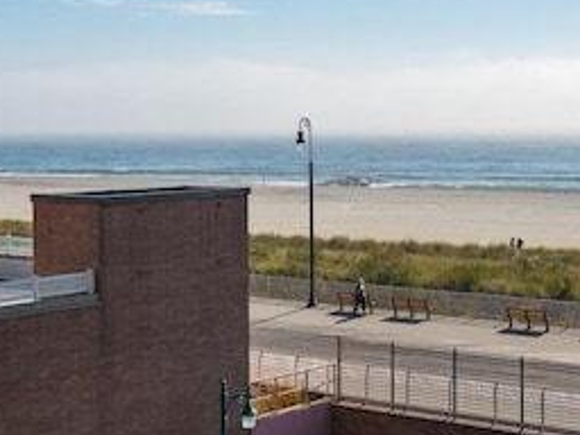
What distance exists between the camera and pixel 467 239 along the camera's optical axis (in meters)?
78.2

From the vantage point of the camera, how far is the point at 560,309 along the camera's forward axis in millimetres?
37435

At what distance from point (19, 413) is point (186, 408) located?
420cm

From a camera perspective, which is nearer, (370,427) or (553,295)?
(370,427)

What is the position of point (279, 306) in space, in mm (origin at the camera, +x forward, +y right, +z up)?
(42600, -345, -3442)

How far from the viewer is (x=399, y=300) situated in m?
40.1

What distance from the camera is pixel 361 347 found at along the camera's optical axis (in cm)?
3241

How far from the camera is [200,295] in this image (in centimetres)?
2419

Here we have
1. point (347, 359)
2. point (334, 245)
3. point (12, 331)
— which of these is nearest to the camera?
point (12, 331)

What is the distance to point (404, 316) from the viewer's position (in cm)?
3962

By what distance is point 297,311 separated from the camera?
136ft

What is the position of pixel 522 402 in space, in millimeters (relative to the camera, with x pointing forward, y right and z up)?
(23767, 5105, -4054)

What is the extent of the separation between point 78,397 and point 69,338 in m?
1.18

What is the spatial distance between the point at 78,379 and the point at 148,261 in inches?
110

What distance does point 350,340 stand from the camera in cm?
3433

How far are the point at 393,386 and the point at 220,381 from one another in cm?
419

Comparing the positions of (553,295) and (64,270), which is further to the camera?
(553,295)

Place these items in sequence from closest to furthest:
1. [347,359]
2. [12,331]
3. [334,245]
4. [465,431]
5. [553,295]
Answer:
[12,331], [465,431], [347,359], [553,295], [334,245]

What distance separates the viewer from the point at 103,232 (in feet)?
73.4

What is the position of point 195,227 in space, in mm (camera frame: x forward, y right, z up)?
(24023, -2021, -207)

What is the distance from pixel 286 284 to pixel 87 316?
22.9 m

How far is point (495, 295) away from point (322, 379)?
41.5ft
